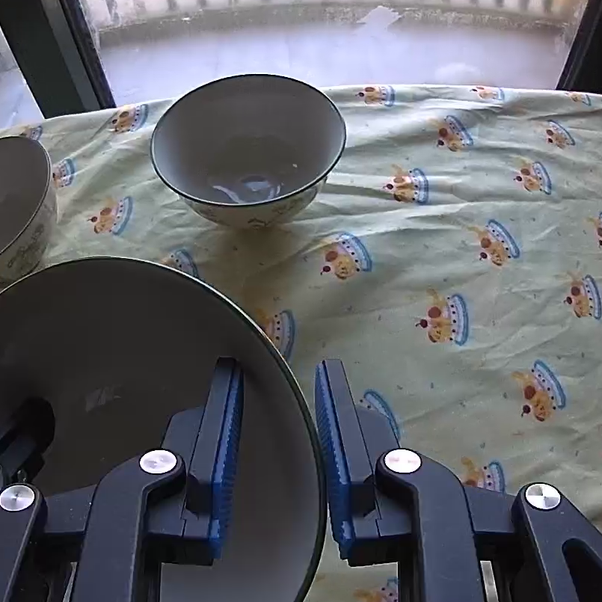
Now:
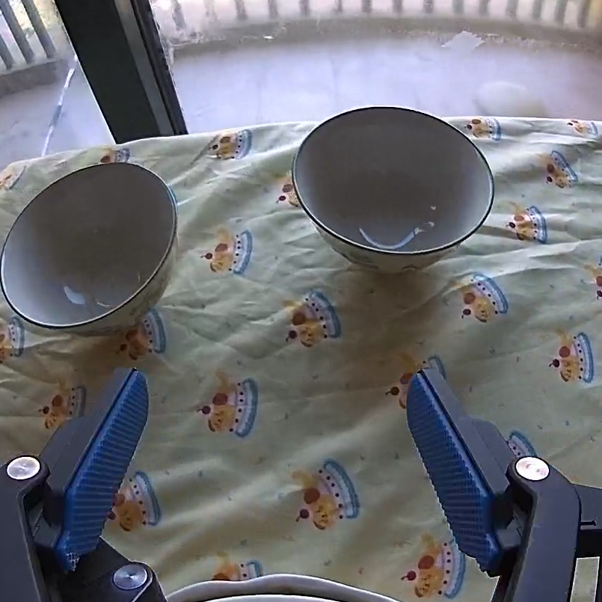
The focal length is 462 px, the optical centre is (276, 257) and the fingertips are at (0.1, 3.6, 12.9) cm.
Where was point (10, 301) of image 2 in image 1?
out of view
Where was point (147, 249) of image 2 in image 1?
[34, 212]
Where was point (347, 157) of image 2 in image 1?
[214, 123]
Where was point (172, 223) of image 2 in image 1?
[47, 188]
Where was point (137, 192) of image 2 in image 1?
[29, 163]
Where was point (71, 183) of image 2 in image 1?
out of view
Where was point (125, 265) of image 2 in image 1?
[18, 227]
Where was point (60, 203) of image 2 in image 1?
out of view
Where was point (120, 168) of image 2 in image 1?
[16, 142]
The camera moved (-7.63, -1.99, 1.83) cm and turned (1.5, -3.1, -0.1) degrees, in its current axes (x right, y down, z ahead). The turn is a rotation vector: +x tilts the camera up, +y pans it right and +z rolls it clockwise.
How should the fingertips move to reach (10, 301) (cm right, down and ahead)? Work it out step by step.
Same point in image 1: out of view, so can't triangulate
Depth ≈ 25.0 cm
Right of the camera ≈ -16.3 cm
Down from the camera ≈ 2.6 cm
From the fingertips = (right, down, depth) − fingertips = (-16.3, 2.6, 25.0) − (0.1, 3.6, 12.9) = (-16.4, -1.0, 12.1) cm
Between the fingers? no
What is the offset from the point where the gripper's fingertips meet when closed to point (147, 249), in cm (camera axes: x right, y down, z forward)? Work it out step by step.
Same point in image 1: (34, 212)
Lens distortion: too large to triangulate
Depth ≈ 30.3 cm
Right of the camera ≈ -8.7 cm
Down from the camera ≈ -0.6 cm
From the fingertips = (right, down, depth) − fingertips = (-8.7, -0.6, 30.3) − (0.1, 3.6, 12.9) = (-8.8, -4.2, 17.4) cm
Between the fingers? no
